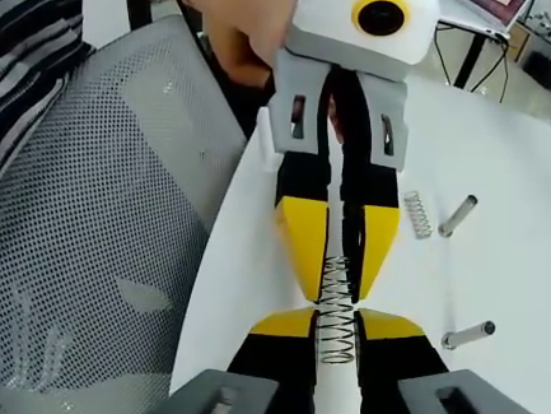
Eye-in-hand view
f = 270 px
[INFO] the loose spring near column 416, row 213 depth value: 0.254 metres
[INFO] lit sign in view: NO
[INFO] bare pin in frame: YES
